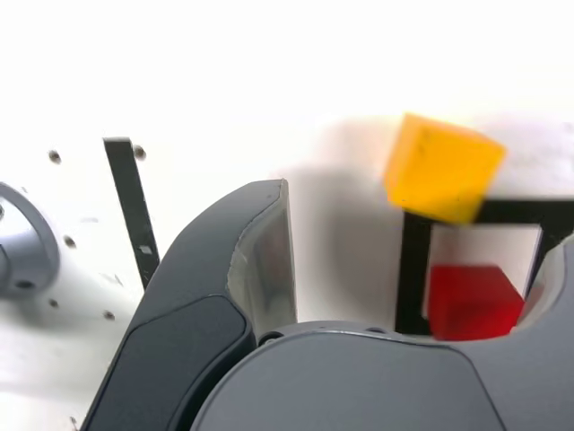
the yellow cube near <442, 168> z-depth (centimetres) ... 16.2
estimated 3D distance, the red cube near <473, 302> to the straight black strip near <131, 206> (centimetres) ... 22.2
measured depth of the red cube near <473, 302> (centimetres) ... 18.7
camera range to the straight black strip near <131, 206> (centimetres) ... 24.4
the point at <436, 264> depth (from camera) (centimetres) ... 22.6
